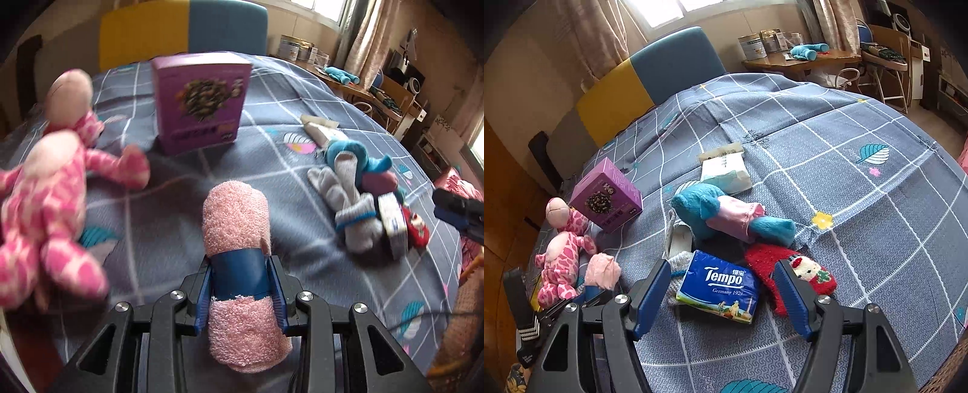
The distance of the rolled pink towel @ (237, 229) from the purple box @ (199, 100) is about 14.6 cm.
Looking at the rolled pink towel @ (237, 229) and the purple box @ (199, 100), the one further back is the purple box.
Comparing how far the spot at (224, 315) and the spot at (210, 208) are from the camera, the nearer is the spot at (224, 315).
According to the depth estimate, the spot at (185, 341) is 10.9 cm from the camera.
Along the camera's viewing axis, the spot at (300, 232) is 18.2 cm out.
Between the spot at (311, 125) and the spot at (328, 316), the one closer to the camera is the spot at (328, 316).
